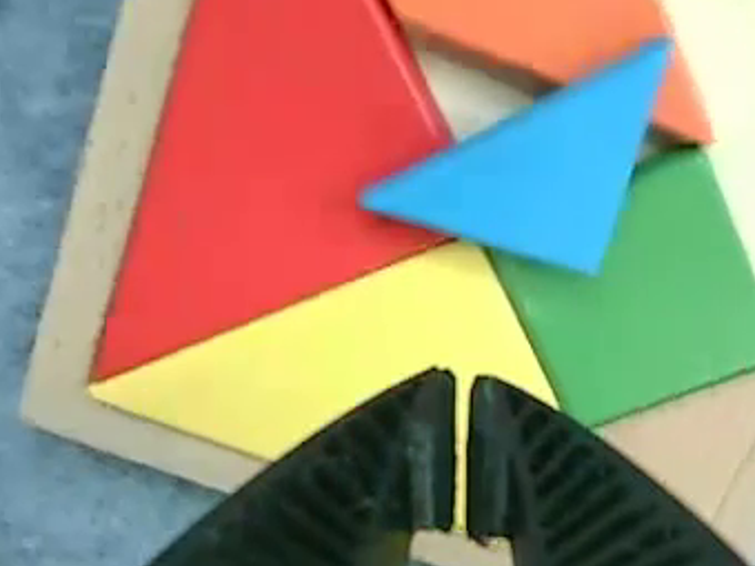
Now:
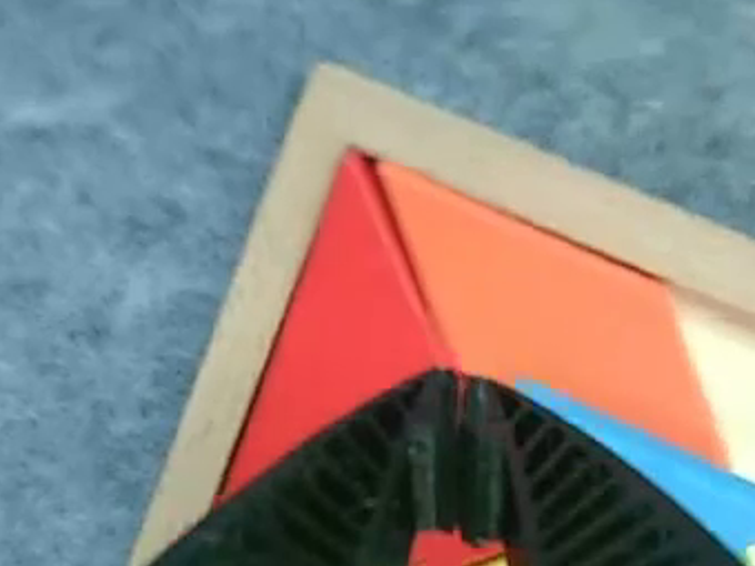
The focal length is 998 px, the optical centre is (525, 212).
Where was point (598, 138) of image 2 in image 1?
out of view
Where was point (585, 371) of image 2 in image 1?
[545, 15]
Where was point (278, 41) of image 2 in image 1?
out of view
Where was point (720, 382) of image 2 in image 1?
[697, 33]
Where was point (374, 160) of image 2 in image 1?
out of view
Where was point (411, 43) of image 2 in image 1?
out of view
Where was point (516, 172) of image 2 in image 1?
out of view
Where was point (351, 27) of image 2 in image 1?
out of view
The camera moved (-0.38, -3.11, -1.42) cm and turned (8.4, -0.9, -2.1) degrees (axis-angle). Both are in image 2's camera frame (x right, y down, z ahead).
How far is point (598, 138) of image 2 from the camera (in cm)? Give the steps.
Match in image 1: out of view, so can't triangulate
Depth by eye ~ 15.7 cm
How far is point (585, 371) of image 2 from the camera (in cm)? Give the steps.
Match in image 1: (545, 15)
Lens distortion: small
Without the rotation = (545, 15) rotated by (-8.4, 0.9, 2.1) degrees = (565, 165)
Disparity in y = 165 - 371 = -206 px
Pixels from centre = 165 - 212 = -47 px
Depth = (focal length * move down - pixels from centre * move ahead) / disparity = (998 * (-3.11) - (-47) * (-1.42)) / (-206) = (-3103.78 - 66.74) / (-206) = -3170.52 / (-206) = 15.4 cm
